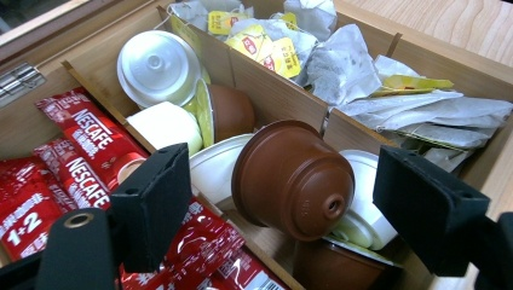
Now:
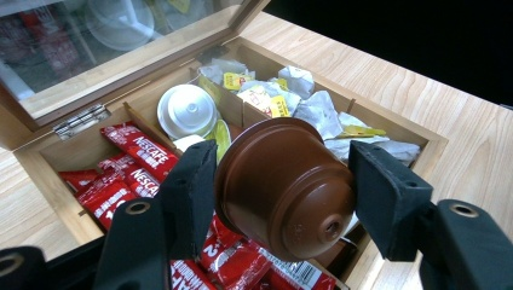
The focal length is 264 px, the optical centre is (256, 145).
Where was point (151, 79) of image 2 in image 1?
[100, 25]
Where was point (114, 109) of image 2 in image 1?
[49, 71]
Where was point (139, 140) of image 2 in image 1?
[80, 115]
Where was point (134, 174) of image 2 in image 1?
[71, 166]
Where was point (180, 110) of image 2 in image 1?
[139, 68]
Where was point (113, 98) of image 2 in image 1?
[47, 57]
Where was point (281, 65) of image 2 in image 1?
out of view
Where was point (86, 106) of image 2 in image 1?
[1, 69]
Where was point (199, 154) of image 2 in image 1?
on the gripper
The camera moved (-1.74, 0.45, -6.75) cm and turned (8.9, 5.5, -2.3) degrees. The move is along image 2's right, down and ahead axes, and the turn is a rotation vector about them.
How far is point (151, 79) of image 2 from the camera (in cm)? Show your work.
In image 1: (100, 25)
Lens distortion: small
Without the rotation = (100, 25) rotated by (-8.9, -5.5, 2.3) degrees = (79, 59)
Parallax in x = 79 - 151 = -72 px
Pixels from centre = 79 - 256 = -177 px
Depth = (focal length × move right - pixels from centre × move ahead) / parallax = (264 × (-1.74) - (-177) × (-6.75)) / (-72) = (-459.36 - 1194.75) / (-72) = -1654.11 / (-72) = 23.0 cm
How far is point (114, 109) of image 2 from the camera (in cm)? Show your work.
In image 1: (49, 71)
Lens distortion: small
Without the rotation = (49, 71) rotated by (-8.9, -5.5, 2.3) degrees = (16, 100)
Parallax in x = 16 - 114 = -98 px
Pixels from centre = 16 - 256 = -240 px
Depth = (focal length × move right - pixels from centre × move ahead) / parallax = (264 × (-1.74) - (-240) × (-6.75)) / (-98) = (-459.36 - 1620) / (-98) = -2079.36 / (-98) = 21.2 cm
